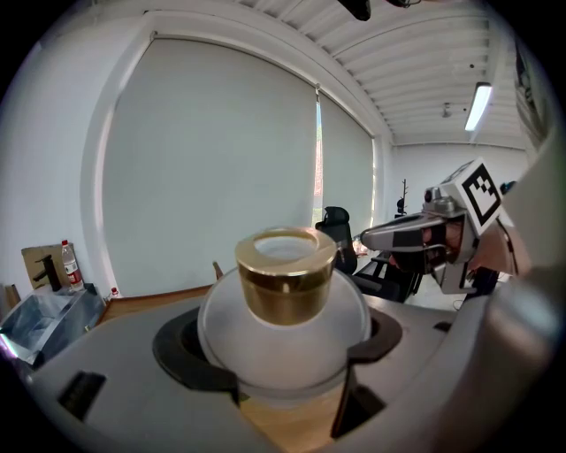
Point column 296, row 137 vs point column 364, row 205, which is nearer the lens?
Point column 296, row 137

Could you work out the distance between point column 383, row 234 and point column 208, row 127?
~109.7 cm

What is the depth value of point column 235, row 119?
~81.4 cm

Please report the distance between the lens and point column 383, row 234.
~13.6 cm

Is point column 208, row 127 located more distant from the camera compared to point column 279, row 103?
No

Can you measure point column 364, row 205 to point column 295, row 173?
~173.3 cm

